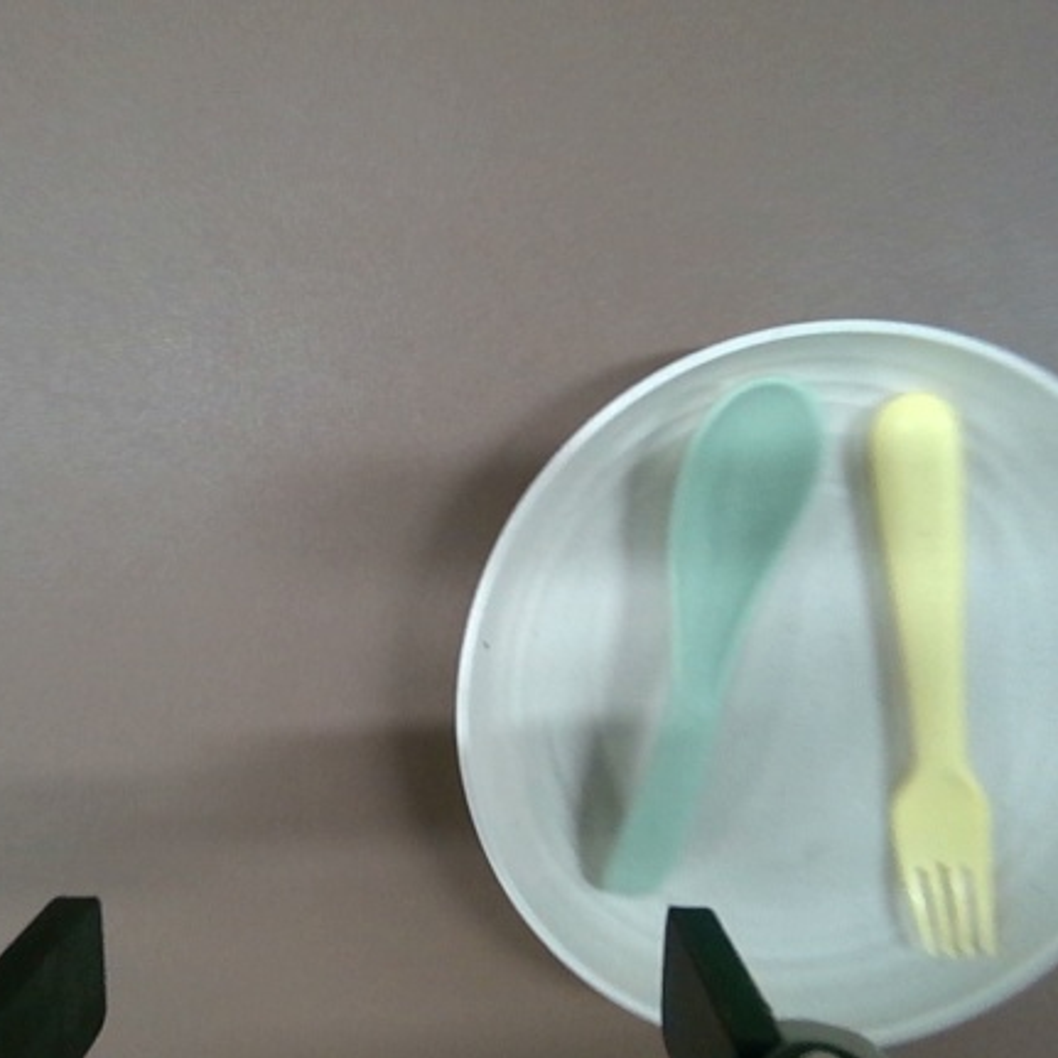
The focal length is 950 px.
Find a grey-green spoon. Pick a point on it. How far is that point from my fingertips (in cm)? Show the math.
Where the fingertips would meet: pixel (384, 959), depth: about 16.4 cm
Grey-green spoon: pixel (749, 465), depth: about 24.7 cm
Forward = object depth - fingertip depth = 24.7 - 16.4 = 8.3 cm
Right of the fingertips: about 9.0 cm
Down from the fingertips: about -9.7 cm
Distance = sqrt(forward^2 + right^2 + down^2) = sqrt(8.3^2 + 9.0^2 + (-9.7)^2) = 15.6 cm
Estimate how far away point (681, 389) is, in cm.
24.6
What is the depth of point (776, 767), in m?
0.277
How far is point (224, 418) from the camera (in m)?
0.255
